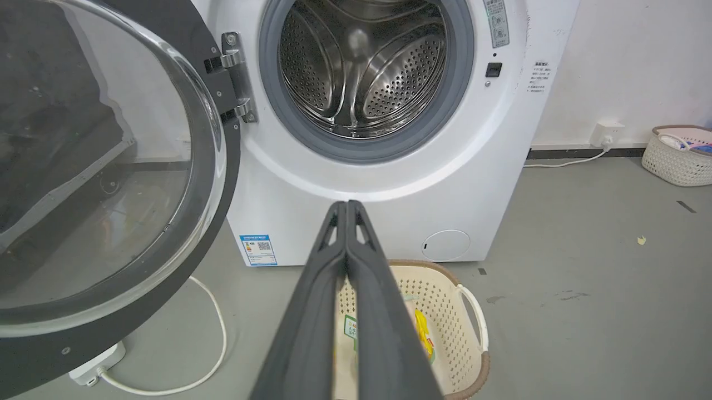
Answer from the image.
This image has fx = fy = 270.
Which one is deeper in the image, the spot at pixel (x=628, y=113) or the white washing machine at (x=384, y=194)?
The spot at pixel (x=628, y=113)
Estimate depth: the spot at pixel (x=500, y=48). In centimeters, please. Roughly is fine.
41 cm
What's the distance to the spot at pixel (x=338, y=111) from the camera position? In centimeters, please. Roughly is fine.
83 cm
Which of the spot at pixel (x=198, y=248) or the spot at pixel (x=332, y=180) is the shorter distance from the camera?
The spot at pixel (x=198, y=248)
